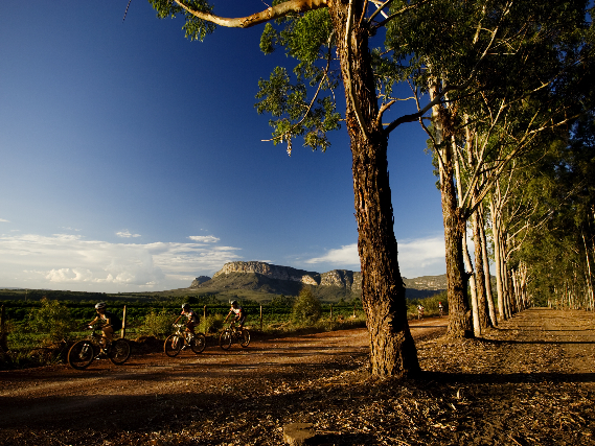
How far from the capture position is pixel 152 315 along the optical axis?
654 inches

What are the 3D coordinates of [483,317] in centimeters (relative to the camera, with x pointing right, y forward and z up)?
(766, 1402, -387)

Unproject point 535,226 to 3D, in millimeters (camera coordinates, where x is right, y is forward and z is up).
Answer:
(19641, 28106, -263)

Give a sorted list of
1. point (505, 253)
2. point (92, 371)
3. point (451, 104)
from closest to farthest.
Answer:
point (92, 371)
point (451, 104)
point (505, 253)

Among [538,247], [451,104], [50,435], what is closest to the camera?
[50,435]

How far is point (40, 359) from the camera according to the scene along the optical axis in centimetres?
1099

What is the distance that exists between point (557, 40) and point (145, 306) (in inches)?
2290

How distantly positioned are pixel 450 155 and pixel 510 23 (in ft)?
14.9

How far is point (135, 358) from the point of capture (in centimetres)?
1226

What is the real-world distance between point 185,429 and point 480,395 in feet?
14.5

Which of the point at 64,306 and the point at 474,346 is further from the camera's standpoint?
the point at 64,306

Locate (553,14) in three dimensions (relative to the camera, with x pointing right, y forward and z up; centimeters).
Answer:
(830, 1106, 677)

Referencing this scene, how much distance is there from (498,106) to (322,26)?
6994 mm

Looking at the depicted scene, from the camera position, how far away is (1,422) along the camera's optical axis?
5338mm

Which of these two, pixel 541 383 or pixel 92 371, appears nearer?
pixel 541 383

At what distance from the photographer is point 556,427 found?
4.09 m

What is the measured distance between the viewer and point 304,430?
381cm

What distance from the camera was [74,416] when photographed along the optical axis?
5.56 meters

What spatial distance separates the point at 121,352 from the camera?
11.1 metres

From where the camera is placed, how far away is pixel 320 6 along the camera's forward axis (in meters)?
6.43

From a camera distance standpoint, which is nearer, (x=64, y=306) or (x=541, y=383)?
(x=541, y=383)

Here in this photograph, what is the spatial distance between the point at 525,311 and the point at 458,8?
40.8m

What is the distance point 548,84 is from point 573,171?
19.4 m
